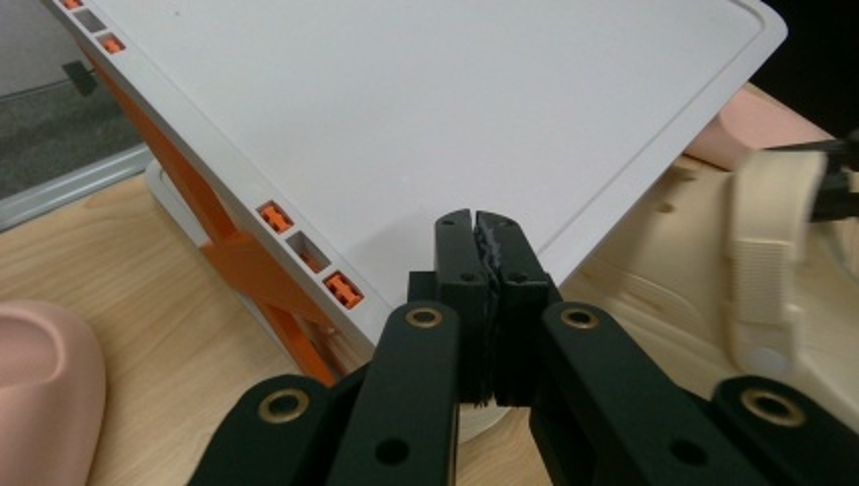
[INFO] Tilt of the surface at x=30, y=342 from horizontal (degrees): 50 degrees
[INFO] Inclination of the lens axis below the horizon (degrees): 57 degrees
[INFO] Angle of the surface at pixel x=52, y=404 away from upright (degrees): 24 degrees
